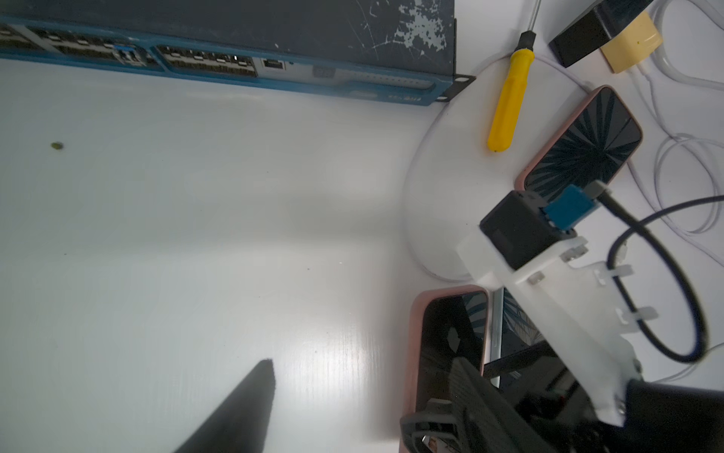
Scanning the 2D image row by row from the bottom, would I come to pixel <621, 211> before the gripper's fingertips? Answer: No.
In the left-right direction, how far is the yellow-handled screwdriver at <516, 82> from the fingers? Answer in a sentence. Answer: In the left-right direction, the yellow-handled screwdriver at <516, 82> is displaced from the claw by 14.5 cm to the right.
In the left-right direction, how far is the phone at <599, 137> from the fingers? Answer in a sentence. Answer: In the left-right direction, the phone at <599, 137> is displaced from the claw by 24.3 cm to the right.
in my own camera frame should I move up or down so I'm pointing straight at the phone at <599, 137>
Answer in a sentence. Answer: In the camera picture, the vertical way to aim at the phone at <599, 137> is up.
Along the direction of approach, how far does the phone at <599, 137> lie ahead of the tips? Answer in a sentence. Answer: The phone at <599, 137> lies ahead of the gripper tips, along the gripper axis, by 20.5 cm.
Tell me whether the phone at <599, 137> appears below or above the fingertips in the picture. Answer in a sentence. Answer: The phone at <599, 137> appears above the fingertips in the picture.
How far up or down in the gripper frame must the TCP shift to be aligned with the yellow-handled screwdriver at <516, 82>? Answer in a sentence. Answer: From the hand camera's perspective, the yellow-handled screwdriver at <516, 82> is offset from the gripper centerline by 9.2 cm up.
